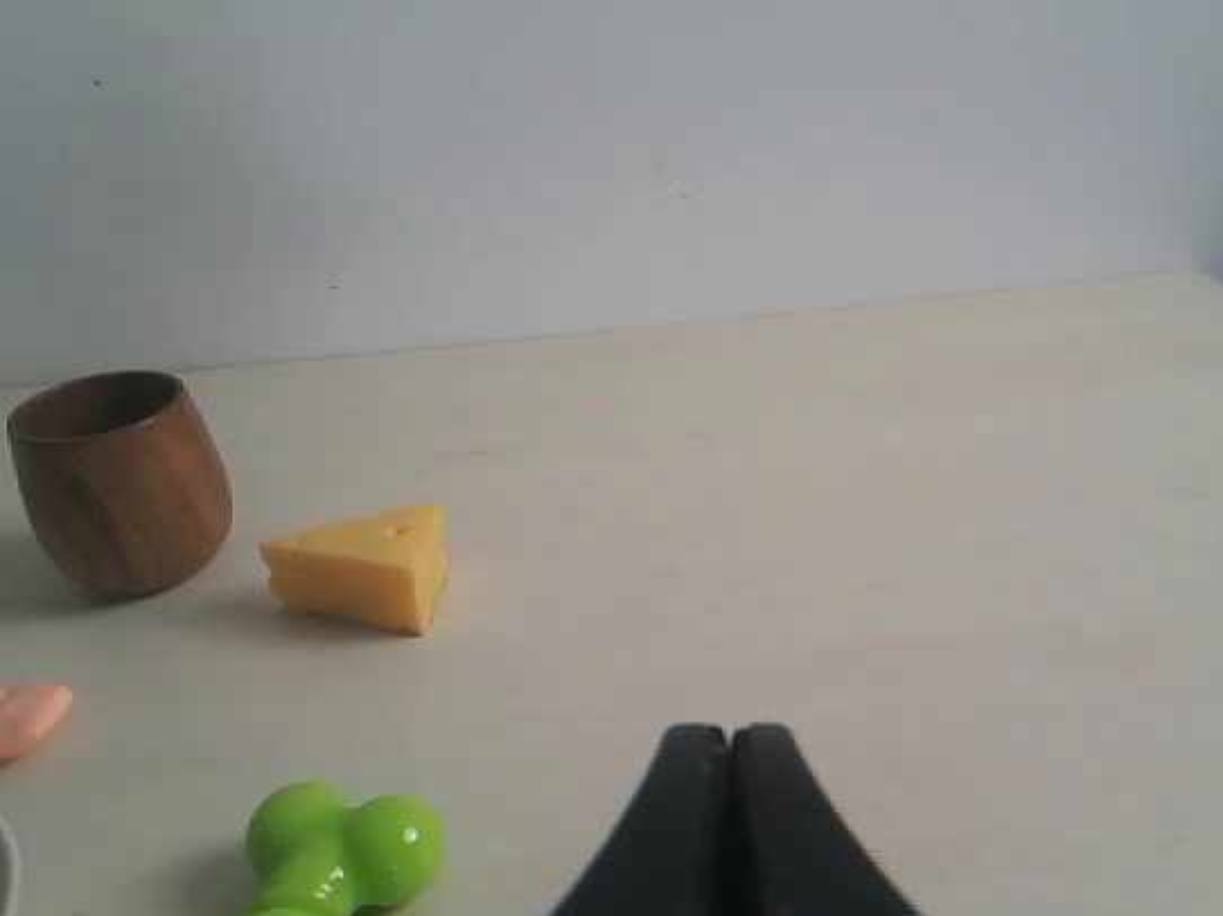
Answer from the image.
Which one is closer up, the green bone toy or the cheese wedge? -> The green bone toy.
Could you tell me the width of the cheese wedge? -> 41 millimeters.
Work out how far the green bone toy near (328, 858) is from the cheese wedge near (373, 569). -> 137 millimeters.
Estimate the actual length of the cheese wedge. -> 68 millimeters.
